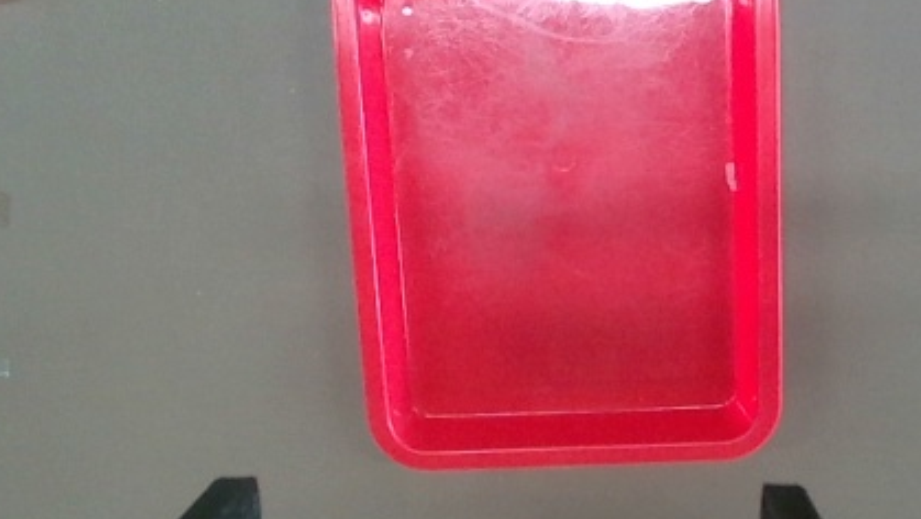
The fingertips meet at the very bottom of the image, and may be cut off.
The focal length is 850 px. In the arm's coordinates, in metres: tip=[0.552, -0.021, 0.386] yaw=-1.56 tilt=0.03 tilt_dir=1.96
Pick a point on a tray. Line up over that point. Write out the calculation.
Tray: at (559, 214)
Going straight down, the gripper lands at: (570, 208)
Gap right in the image ≈ -0.007 m
Gap up in the image ≈ -0.004 m
Image right, in the arm's axes = (cos(yaw), sin(yaw)) = (cos(-1.56), sin(-1.56)) = (0.011, -1.000)
Image up, in the arm's axes = (-sin(yaw), cos(yaw)) = (1.000, 0.011)
Move = gap right × image right + gap up × image up = -0.007 × (0.011, -1.000) + (-0.004) × (1.000, 0.011) = (-0.004, 0.007) m
Target = tip + move = (0.552, -0.021) + (-0.004, 0.007) = (0.548, -0.014) m
Length of the move = √((-0.004)² + 0.007²) = 0.008 m
Lined up before the move (within 0.02 m)? 0.008 < 0.02, so yes
